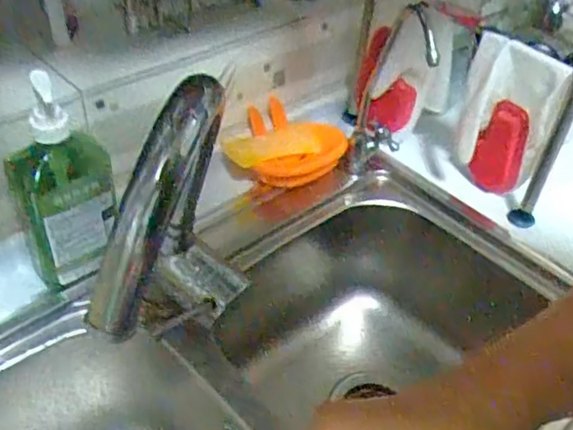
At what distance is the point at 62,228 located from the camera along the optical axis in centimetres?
51.8

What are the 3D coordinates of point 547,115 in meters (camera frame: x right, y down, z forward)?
(0.265, -0.101, 0.598)

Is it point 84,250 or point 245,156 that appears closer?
point 84,250

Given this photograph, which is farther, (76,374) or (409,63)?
(409,63)

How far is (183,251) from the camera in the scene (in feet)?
1.664

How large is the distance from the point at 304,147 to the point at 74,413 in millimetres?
389

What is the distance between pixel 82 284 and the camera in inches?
22.21

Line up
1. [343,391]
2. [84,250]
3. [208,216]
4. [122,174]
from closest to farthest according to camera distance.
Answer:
[84,250]
[122,174]
[208,216]
[343,391]

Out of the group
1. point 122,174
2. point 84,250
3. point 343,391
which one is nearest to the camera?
point 84,250

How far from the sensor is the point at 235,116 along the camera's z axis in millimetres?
721

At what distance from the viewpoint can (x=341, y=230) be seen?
0.756 m

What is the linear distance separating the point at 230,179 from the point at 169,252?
0.217 m

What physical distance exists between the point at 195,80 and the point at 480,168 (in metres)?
0.480

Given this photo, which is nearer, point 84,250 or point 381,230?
point 84,250

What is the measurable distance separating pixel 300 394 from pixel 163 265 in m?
0.302

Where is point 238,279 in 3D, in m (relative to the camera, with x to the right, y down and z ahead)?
(-0.042, 0.057, 0.529)

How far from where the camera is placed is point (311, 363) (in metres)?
0.754

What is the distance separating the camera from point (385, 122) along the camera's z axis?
746mm

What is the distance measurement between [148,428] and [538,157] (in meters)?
0.517

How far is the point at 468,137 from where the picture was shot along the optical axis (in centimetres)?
66.6

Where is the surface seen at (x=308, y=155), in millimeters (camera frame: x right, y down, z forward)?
(27, -71, 710)

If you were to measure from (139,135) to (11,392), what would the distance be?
269 millimetres

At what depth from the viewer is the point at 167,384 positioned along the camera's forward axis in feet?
2.124
